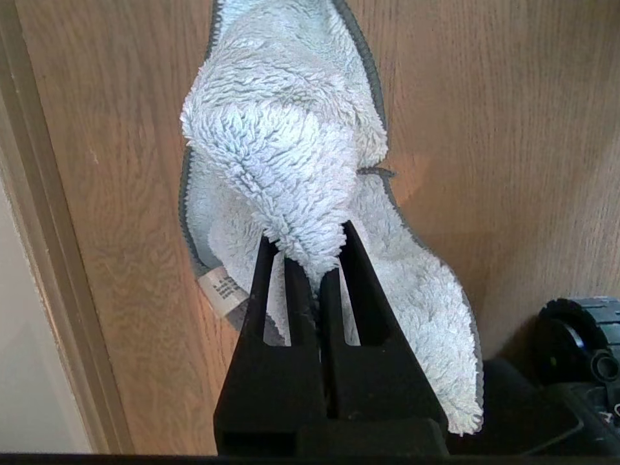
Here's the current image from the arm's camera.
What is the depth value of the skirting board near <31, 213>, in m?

That's 0.42 metres.

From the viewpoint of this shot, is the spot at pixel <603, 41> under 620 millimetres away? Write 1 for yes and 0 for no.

1

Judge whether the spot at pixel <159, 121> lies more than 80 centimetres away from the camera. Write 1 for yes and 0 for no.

0

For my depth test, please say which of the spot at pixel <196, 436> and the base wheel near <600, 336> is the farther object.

The spot at pixel <196, 436> is further away.

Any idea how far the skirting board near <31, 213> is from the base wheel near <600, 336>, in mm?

I'd say 605 millimetres.

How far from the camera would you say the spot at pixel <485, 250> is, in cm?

I'd estimate 52 centimetres.

